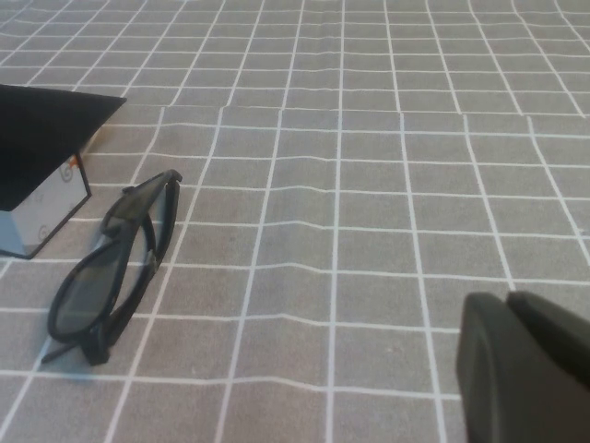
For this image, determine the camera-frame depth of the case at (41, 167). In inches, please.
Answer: 13.4
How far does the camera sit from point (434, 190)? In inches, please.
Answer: 15.1
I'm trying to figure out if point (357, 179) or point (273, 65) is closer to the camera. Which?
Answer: point (357, 179)
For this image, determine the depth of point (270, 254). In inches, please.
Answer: 13.1
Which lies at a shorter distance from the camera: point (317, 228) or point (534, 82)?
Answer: point (317, 228)
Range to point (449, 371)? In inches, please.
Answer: 10.6
